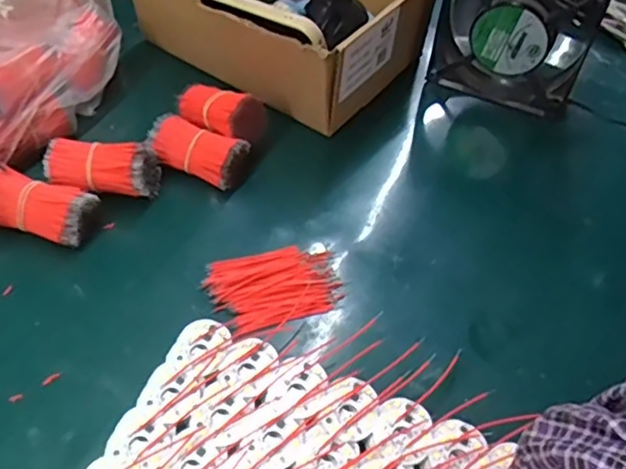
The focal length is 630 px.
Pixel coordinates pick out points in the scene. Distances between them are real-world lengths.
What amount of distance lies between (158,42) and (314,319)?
0.317m

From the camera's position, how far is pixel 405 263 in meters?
0.430

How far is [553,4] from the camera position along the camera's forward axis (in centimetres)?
48.6

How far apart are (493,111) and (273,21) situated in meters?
0.220

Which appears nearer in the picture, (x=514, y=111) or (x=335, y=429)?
(x=335, y=429)

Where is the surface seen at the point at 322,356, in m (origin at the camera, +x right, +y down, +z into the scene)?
(0.006, 0.072, 0.372)

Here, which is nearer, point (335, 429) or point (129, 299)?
point (335, 429)

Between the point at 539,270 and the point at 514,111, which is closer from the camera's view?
the point at 539,270

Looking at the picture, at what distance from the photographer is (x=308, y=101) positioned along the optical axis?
1.625 ft

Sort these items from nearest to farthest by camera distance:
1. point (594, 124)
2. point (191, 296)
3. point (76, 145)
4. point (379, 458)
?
1. point (379, 458)
2. point (191, 296)
3. point (76, 145)
4. point (594, 124)

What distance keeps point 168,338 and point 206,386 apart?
0.046 meters

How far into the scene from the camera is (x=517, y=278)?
1.392 ft

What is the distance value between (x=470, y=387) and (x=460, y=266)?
0.089 meters

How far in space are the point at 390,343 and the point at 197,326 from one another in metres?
0.118

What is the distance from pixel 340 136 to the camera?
519 millimetres

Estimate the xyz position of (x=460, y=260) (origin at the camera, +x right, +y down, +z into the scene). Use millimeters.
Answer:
(101, 18, 431)

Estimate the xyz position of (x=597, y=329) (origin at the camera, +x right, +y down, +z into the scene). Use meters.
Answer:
(0.180, 0.060, 0.401)

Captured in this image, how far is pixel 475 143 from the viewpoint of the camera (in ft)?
1.899

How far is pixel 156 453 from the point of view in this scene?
1.064 feet

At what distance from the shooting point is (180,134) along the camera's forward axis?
467 millimetres

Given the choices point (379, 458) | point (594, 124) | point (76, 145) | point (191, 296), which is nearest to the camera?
point (379, 458)

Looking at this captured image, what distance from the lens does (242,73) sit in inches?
20.63

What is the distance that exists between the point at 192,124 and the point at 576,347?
1.008 feet
